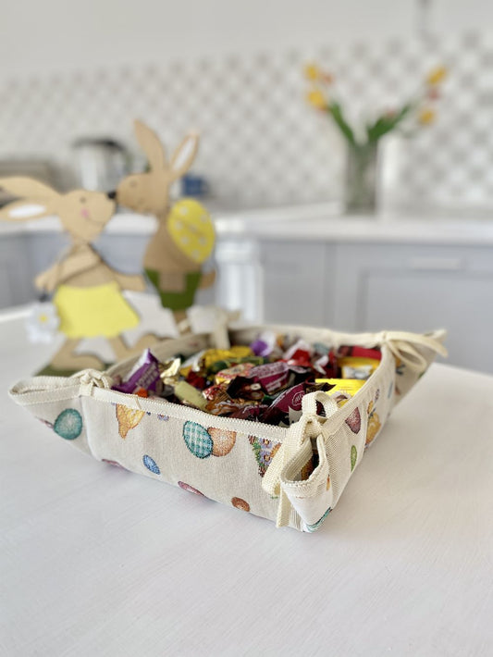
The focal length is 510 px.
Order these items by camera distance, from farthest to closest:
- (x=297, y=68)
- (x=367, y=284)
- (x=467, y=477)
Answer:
(x=297, y=68)
(x=367, y=284)
(x=467, y=477)

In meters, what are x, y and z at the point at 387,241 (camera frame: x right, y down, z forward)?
(0.49, -0.30, 1.77)

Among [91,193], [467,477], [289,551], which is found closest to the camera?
[289,551]

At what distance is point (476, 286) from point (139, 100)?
6.30 feet

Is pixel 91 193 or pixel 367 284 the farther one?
pixel 367 284

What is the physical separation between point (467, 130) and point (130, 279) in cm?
193

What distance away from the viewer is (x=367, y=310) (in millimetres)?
1873

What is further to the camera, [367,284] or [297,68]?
[297,68]

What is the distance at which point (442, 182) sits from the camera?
89.7 inches

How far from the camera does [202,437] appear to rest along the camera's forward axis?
46 centimetres

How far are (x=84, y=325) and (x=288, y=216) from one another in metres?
1.40

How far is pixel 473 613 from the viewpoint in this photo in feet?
1.21

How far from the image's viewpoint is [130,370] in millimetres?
609

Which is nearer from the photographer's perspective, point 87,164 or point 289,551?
point 289,551

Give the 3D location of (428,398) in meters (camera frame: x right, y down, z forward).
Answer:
(0.26, 0.10, 0.72)

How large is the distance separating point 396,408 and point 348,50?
2077 mm

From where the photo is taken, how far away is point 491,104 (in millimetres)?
2137

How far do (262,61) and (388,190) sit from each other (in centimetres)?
85

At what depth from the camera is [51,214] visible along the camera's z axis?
789mm

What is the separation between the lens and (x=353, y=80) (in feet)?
7.53

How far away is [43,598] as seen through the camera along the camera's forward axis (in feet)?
1.28

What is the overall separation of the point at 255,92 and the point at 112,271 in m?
1.93

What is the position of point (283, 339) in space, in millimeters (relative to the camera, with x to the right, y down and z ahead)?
(52, 15, 720)
